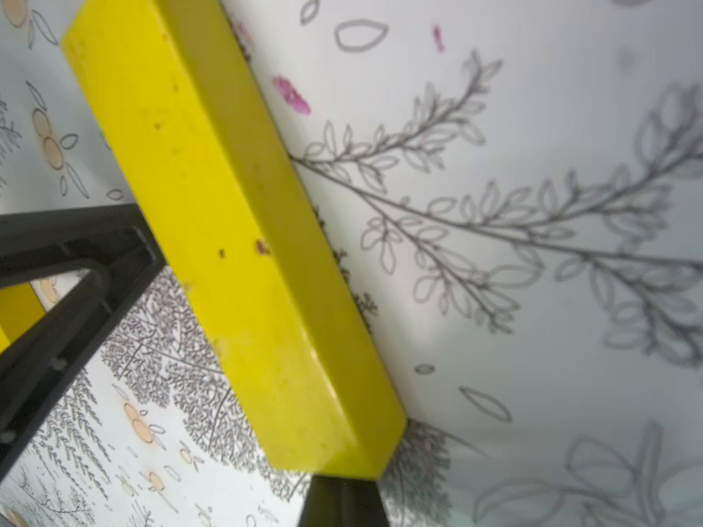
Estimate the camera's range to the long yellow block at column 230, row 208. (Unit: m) I'd estimate 0.068 m.
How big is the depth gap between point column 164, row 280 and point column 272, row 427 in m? It's 0.025 m farther away.
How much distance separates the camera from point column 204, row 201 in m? Point column 204, row 201 sits about 0.070 m away.
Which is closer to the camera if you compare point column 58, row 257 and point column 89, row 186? Point column 58, row 257 is closer.
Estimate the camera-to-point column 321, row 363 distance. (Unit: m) Close to 0.072 m.
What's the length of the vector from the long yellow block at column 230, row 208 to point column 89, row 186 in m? Close to 0.070 m.
